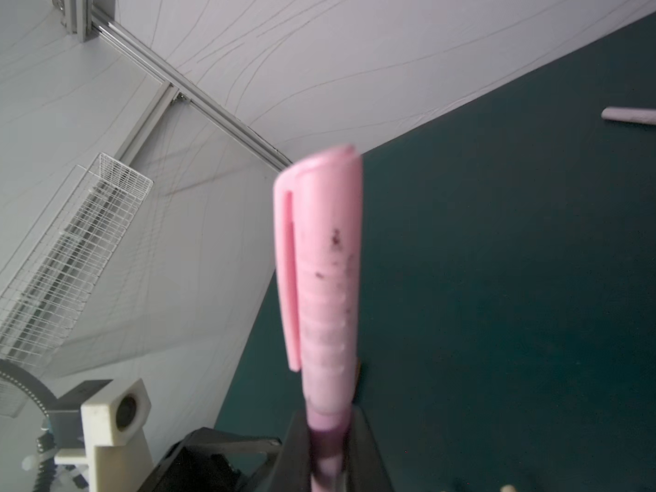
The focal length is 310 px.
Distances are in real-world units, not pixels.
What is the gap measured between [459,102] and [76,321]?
0.78m

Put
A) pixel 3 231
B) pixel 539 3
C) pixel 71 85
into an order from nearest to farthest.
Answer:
pixel 539 3 < pixel 3 231 < pixel 71 85

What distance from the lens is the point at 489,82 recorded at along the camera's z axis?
19.27 inches

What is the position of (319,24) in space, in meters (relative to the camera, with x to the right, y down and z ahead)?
(-0.013, -0.333, 0.503)

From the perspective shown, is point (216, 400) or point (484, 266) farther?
point (216, 400)

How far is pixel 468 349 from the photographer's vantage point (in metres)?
0.33

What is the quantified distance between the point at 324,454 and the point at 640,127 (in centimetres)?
41.4

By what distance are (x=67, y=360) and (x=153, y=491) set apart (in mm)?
510

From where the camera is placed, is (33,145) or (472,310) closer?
(472,310)

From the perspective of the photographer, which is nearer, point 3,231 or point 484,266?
point 484,266

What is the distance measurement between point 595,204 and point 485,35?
0.27 m

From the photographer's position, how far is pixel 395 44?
1.604 ft

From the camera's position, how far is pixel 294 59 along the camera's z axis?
0.57 meters

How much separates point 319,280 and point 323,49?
0.58 metres

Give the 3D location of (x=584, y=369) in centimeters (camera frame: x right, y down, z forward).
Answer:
(21.0, 9.5, 25.4)

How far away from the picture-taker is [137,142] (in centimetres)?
66.3

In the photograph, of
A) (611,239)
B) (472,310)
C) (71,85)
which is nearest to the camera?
(611,239)

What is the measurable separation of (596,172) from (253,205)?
0.69m

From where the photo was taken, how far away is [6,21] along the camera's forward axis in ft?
1.87

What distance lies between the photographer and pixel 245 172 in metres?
0.82

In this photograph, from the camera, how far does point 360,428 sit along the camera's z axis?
76 millimetres

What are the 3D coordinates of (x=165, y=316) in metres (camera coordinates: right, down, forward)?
(-0.351, 0.143, 0.678)

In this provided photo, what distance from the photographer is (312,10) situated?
1.596 ft
